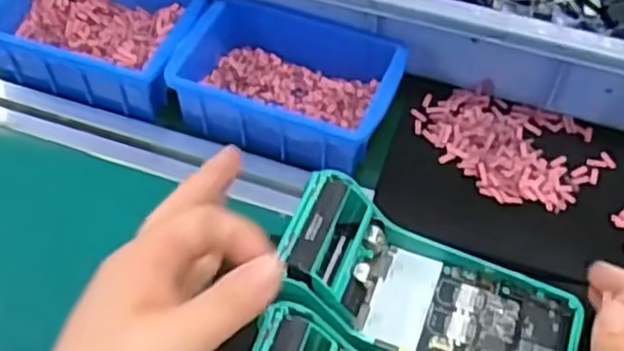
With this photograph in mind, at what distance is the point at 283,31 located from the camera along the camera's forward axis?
1.736 ft

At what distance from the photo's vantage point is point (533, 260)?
437 mm

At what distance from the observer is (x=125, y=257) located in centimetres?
29.6

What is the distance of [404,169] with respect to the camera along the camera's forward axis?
48.3cm

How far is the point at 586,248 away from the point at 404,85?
0.171 meters

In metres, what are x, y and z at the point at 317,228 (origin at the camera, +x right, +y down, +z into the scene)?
(0.003, 0.028, 0.373)

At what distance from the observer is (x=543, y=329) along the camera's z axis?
0.400 m

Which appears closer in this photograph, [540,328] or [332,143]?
[540,328]

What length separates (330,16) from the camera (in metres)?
0.511

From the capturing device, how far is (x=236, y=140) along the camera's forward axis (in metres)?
0.494

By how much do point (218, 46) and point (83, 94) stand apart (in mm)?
102

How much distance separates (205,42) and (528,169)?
0.238 metres

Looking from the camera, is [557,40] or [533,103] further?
[533,103]

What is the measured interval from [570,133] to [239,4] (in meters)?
0.252

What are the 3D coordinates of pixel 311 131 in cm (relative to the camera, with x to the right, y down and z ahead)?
(-0.1, -2.8, 46.7)

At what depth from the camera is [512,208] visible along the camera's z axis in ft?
1.528

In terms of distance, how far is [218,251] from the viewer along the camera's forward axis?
0.309 metres

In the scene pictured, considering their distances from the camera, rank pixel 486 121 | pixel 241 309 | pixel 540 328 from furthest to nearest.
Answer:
1. pixel 486 121
2. pixel 540 328
3. pixel 241 309

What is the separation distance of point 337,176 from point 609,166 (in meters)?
0.205

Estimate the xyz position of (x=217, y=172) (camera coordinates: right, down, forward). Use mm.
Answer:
(-48, -1, 359)

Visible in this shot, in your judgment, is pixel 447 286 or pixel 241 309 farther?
pixel 447 286

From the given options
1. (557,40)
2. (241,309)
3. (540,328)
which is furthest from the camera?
(557,40)

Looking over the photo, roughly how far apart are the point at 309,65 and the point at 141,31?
0.410 feet
